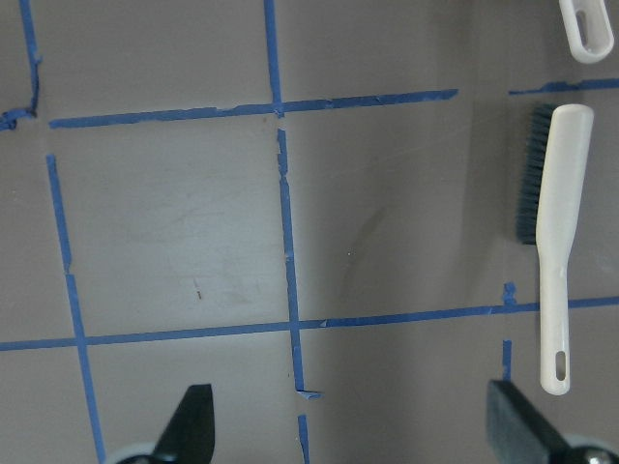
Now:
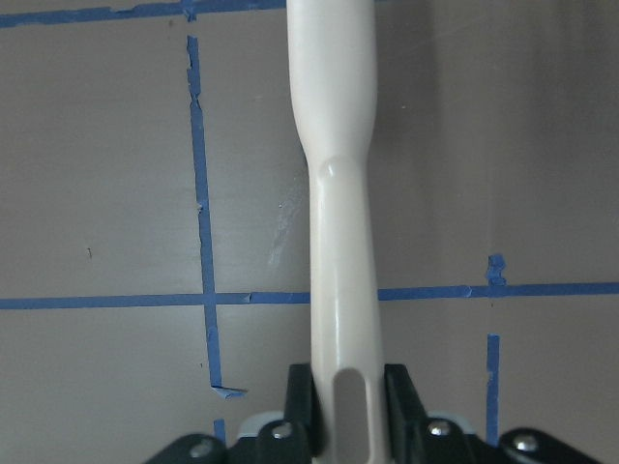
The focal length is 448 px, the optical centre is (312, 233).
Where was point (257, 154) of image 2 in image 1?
[331, 216]
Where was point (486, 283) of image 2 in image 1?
[501, 303]
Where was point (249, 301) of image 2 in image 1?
[325, 325]
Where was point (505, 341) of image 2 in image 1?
[516, 344]
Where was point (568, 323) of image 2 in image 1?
hidden
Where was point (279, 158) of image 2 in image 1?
[348, 218]
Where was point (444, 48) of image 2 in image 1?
[471, 136]
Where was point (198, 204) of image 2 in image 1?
[286, 255]
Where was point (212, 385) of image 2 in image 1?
[297, 389]
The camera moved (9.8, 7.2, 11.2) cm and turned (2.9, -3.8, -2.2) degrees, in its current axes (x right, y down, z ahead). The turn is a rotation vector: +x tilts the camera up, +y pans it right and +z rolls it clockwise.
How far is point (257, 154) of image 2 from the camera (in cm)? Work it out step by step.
Same point in image 1: (331, 216)
Lens distortion: small
Corrected for the turn = (331, 216) rotated by (-2.9, 3.8, 2.2) degrees = (361, 240)
Disparity in x = 361 − 257 = 104 px
Pixels from centre = 361 − 312 = 49 px
Depth = (focal length × move right − pixels from centre × move ahead) ÷ disparity = (448 × 9.8 − 49 × 11.2) ÷ 104 = (4390.4 − 548.8) ÷ 104 = 3841.6 ÷ 104 = 36.9 cm
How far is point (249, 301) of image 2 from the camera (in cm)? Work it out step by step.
Same point in image 1: (325, 325)
Lens distortion: small
Corrected for the turn = (325, 325) rotated by (-2.9, 3.8, 2.2) degrees = (351, 350)
Disparity in x = 351 − 249 = 102 px
Pixels from centre = 351 − 312 = 39 px
Depth = (focal length × move right − pixels from centre × move ahead) ÷ disparity = (448 × 9.8 − 39 × 11.2) ÷ 102 = (4390.4 − 436.8) ÷ 102 = 3953.6 ÷ 102 = 38.8 cm
